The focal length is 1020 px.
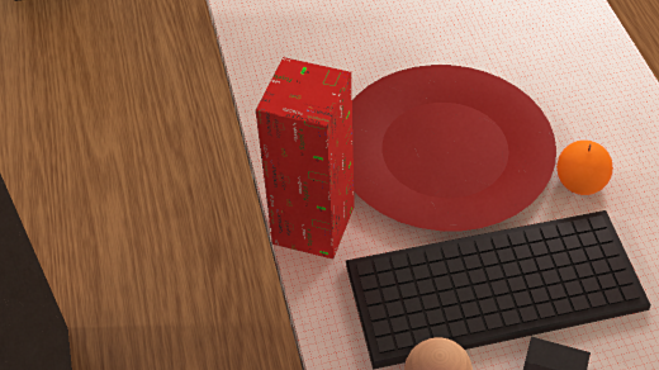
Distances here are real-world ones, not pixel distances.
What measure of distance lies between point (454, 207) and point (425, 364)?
239mm

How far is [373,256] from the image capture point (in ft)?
3.61

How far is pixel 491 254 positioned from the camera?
1092 mm

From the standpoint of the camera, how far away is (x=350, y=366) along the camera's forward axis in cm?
103.2

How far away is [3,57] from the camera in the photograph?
2.47 metres

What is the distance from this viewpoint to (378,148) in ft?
3.96

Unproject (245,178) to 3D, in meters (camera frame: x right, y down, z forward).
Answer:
(-0.180, -0.015, 2.213)

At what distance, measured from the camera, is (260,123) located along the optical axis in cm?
97.6

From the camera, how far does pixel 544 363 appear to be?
994 mm

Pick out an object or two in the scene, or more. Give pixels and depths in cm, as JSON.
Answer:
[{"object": "box", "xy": [556, 364], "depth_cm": 99.2}, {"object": "plate", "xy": [449, 147], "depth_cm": 120.7}, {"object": "ball", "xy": [437, 365], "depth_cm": 95.5}]

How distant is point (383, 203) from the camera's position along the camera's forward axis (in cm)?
114.5

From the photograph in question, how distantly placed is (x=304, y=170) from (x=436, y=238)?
200mm

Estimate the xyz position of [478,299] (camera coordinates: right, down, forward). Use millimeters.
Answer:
(156, 120, 1059)
